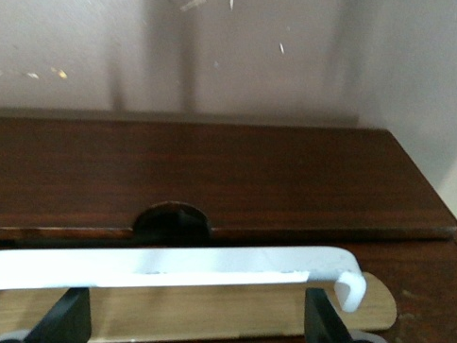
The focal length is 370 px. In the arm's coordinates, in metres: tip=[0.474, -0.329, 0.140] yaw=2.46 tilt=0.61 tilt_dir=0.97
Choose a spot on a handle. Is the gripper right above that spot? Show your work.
Handle: at (8, 268)
Spot straight below the gripper: (198, 297)
Error right in the picture ≈ -0.069 m
Error up in the picture ≈ 0.037 m
Picture right, in the arm's axes = (cos(yaw), sin(yaw)) = (cos(2.46), sin(2.46)) = (-0.777, 0.630)
Picture up, in the arm's axes = (-sin(yaw), cos(yaw)) = (-0.630, -0.777)
Move = error right × picture right + error up × picture up = -0.069 × (-0.777, 0.630) + 0.037 × (-0.630, -0.777) = (0.030, -0.072) m
Goal = tip + move = (0.474, -0.329) + (0.030, -0.072) = (0.504, -0.401) m
Length of the move = √(0.030² + (-0.072)²) = 0.078 m
Lined up (within 0.02 m)? 0.078 ≥ 0.02, so no
